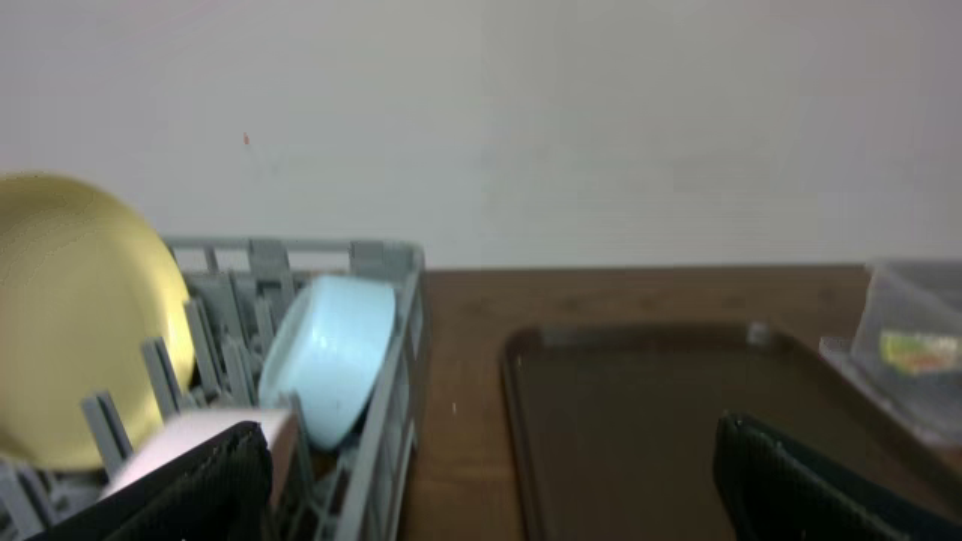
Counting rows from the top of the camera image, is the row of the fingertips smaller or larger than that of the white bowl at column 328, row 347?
larger
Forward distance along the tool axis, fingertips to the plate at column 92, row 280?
~22.6 centimeters
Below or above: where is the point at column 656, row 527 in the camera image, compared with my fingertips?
below
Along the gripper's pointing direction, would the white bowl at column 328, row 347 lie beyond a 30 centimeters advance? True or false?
false
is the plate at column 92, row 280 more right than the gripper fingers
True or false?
false
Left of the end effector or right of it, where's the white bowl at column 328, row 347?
left
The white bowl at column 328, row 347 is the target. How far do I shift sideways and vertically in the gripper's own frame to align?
9.1 centimeters left, 9.3 centimeters down
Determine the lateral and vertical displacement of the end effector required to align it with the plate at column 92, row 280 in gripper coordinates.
27.1 centimeters left, 8.0 centimeters down
